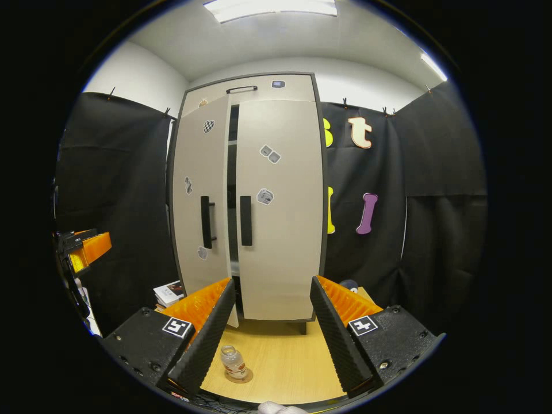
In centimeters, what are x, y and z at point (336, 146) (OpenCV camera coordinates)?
(39.5, -45.4, 101.4)

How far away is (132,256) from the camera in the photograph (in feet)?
2.296

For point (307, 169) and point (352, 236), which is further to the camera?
point (352, 236)

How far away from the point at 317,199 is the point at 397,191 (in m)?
0.931

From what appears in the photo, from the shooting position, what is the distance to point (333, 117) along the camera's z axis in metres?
1.001

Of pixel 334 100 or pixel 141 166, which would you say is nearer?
pixel 141 166

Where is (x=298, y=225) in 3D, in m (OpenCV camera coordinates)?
(0.061, 0.056, 0.475)

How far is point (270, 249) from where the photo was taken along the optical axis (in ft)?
1.534

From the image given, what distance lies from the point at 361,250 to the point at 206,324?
1197 mm

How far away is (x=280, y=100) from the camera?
1.505 ft

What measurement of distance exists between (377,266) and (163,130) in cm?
195.8

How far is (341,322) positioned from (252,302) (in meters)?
0.501

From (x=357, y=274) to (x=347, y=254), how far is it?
221mm

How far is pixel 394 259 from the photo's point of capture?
1026 millimetres

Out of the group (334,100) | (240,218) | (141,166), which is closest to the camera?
(240,218)

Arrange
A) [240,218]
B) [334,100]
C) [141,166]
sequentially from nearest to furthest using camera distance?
[240,218] < [141,166] < [334,100]

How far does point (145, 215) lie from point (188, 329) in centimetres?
108.8

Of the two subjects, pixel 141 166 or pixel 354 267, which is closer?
pixel 141 166

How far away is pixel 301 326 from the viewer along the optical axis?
1.842 ft

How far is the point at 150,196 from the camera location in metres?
0.884

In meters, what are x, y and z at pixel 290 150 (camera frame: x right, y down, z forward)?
(0.041, -0.182, 0.467)

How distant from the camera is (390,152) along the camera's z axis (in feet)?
3.259

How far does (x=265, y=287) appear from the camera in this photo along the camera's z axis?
1.547ft
